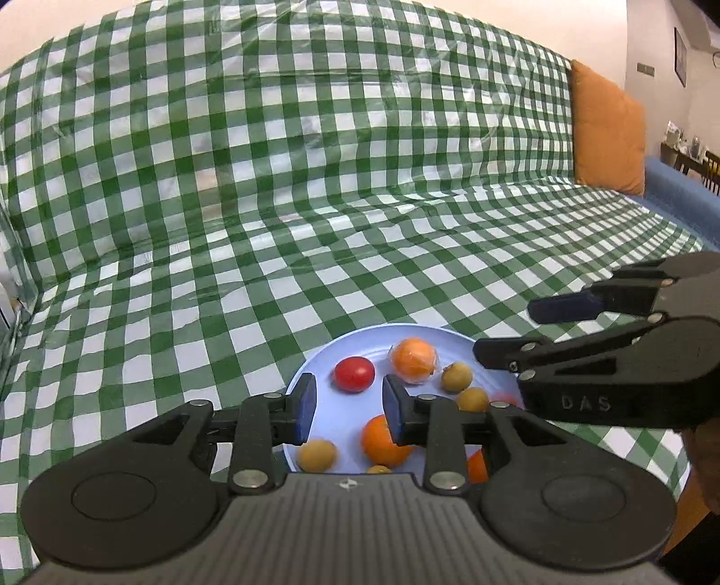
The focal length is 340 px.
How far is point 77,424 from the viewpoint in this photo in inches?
8.56

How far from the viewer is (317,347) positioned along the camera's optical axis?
0.321 m

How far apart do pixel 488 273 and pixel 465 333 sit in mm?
126

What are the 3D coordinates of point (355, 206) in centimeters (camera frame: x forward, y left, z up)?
(56.2, -0.8, 16.1)

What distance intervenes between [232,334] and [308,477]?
0.963 feet

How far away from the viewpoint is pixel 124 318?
13.28 inches

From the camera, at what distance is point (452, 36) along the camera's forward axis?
0.535m

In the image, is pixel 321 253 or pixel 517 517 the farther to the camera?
pixel 321 253

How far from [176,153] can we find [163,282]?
0.202 metres

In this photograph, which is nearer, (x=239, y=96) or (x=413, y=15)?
(x=239, y=96)

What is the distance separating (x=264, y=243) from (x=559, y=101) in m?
0.969

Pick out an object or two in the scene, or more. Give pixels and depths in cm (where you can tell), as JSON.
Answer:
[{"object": "blue armrest", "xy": [675, 194]}, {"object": "light blue plate", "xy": [329, 360], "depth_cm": 28.7}, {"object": "checked cloth", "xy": [270, 203], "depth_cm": 53.2}, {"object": "red tomato", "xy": [354, 374], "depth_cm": 26.9}, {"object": "orange cushion", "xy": [608, 131], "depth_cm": 72.4}]

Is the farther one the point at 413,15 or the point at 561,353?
the point at 413,15

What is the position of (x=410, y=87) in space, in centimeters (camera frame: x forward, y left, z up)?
(54.3, -11.4, 40.8)

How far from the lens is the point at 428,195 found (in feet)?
2.067

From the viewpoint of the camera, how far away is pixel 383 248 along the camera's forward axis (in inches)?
18.25

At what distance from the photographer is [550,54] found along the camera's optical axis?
672mm

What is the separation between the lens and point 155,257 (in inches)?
17.40
